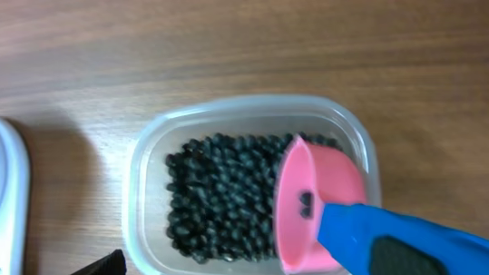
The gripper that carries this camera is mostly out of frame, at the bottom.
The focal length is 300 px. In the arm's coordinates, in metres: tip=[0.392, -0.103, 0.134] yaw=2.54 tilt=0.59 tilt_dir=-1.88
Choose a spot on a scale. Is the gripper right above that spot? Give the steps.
Scale: at (4, 153)
Where the gripper would land: (304, 229)
Gap right in the picture ≈ -0.294 m
Gap up in the picture ≈ 0.069 m
Picture right, in the arm's axes = (cos(yaw), sin(yaw)) = (cos(2.54), sin(2.54)) = (-0.824, 0.566)
Picture up, in the arm's axes = (-sin(yaw), cos(yaw)) = (-0.566, -0.824)
Move = gap right * picture right + gap up * picture up = -0.294 * (-0.824, 0.566) + 0.069 * (-0.566, -0.824) = (0.203, -0.223) m
New position = tip + move = (0.392, -0.103) + (0.203, -0.223) = (0.595, -0.326) m
Distance to move = sqrt(0.203^2 + (-0.223)^2) = 0.302 m
Lined up (within 0.02 m)? 0.302 >= 0.02, so no
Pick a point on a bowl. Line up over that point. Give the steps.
Bowl: at (259, 114)
Where the gripper would land: (304, 229)
Gap right in the picture ≈ -0.022 m
Gap up in the picture ≈ 0.077 m
Picture right, in the arm's axes = (cos(yaw), sin(yaw)) = (cos(2.54), sin(2.54)) = (-0.824, 0.566)
Picture up, in the arm's axes = (-sin(yaw), cos(yaw)) = (-0.566, -0.824)
Move = gap right * picture right + gap up * picture up = -0.022 * (-0.824, 0.566) + 0.077 * (-0.566, -0.824) = (-0.025, -0.076) m
New position = tip + move = (0.392, -0.103) + (-0.025, -0.076) = (0.367, -0.179) m
Distance to move = sqrt((-0.025)^2 + (-0.076)^2) = 0.080 m
Lined up to begin with (within 0.02 m)? 0.080 >= 0.02, so no
